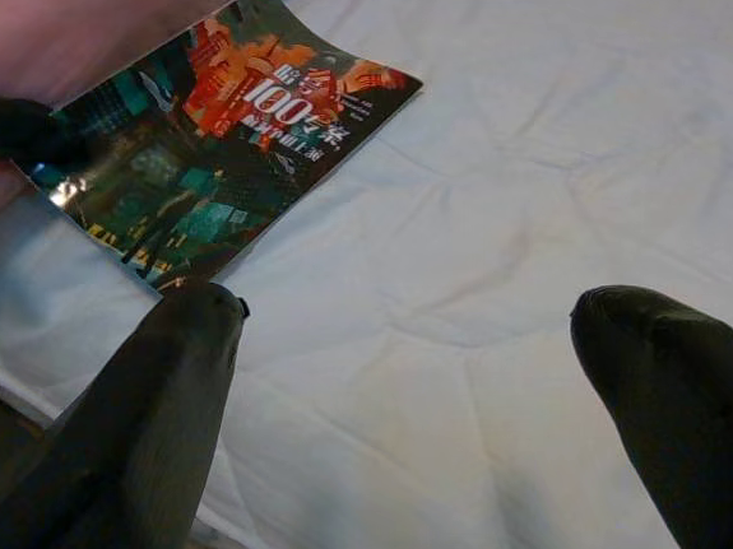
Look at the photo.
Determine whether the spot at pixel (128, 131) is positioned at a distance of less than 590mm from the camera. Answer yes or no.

yes

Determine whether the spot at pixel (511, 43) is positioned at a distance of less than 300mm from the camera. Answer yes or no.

no

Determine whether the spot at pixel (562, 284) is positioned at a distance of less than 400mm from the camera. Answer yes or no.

yes

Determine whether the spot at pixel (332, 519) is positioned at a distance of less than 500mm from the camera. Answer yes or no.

yes

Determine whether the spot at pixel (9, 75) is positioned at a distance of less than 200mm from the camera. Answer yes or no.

no

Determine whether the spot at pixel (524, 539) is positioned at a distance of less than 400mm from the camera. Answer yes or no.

yes

